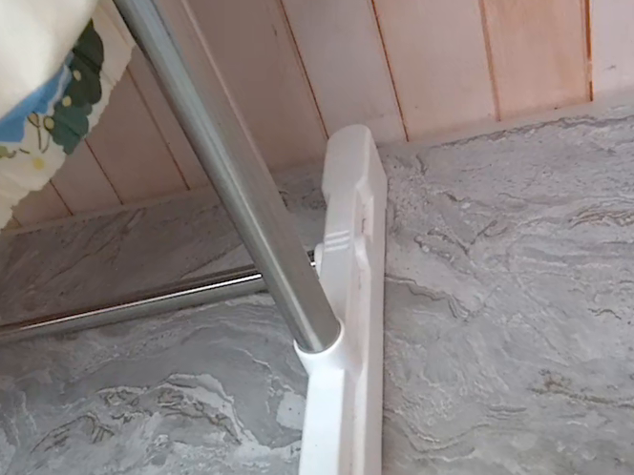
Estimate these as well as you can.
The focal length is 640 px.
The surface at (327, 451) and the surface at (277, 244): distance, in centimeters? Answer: 8.8 cm.
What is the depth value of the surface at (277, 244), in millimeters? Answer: 263 mm.
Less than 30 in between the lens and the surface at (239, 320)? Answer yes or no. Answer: Yes.
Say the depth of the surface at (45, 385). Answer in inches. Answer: 17.6 in.
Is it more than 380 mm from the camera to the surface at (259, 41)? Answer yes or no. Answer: Yes.
